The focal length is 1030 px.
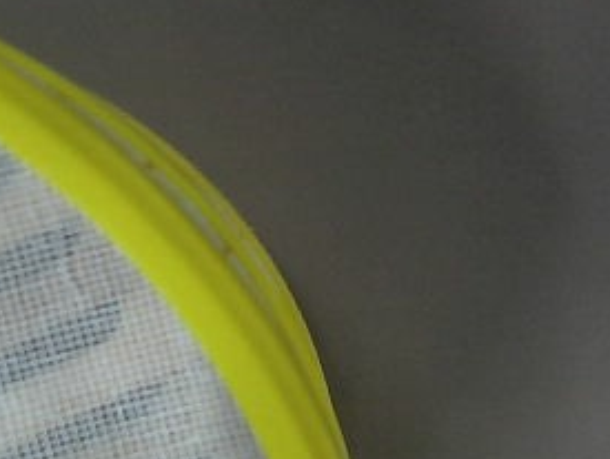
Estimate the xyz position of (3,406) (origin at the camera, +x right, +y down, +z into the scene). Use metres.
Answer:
(-0.046, 0.027, 0.154)

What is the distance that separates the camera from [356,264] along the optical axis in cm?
24.5

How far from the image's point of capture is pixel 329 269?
24.5cm

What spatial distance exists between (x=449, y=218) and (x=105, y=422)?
115 mm

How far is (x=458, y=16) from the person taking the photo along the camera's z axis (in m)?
0.240

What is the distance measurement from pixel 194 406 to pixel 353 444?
4.11 inches

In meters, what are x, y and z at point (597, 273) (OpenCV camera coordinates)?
(0.069, 0.011, 0.246)

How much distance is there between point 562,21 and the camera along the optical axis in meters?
0.240

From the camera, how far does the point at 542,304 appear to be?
247 millimetres

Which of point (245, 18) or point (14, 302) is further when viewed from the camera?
point (245, 18)

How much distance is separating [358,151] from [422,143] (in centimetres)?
1.5

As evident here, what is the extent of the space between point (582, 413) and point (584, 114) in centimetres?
7.2

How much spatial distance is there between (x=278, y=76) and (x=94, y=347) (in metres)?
0.105

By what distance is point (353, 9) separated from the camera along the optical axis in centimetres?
23.9

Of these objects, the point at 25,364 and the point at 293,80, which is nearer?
the point at 25,364

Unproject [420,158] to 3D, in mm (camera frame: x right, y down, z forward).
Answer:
(27, -16, 243)

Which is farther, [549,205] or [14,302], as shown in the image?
[549,205]

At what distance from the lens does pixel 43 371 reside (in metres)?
0.154

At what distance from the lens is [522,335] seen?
0.812ft

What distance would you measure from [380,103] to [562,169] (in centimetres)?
4.5

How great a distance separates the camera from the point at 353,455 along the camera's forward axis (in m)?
0.250
